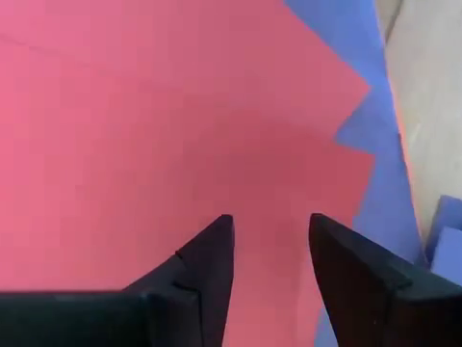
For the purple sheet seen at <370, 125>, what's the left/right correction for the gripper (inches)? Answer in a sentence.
The side-to-side move that centers the gripper on the purple sheet seen at <370, 125> is 1.7 in right.
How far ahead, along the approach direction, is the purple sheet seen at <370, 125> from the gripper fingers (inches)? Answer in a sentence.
Looking down the gripper's axis, the fingertips are behind the purple sheet seen at <370, 125> by 1.4 in.
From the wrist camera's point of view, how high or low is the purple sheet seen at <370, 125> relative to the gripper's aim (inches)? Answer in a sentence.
For the arm to point straight at the purple sheet seen at <370, 125>, its up/down shift in the gripper's own frame is 1.2 in up.
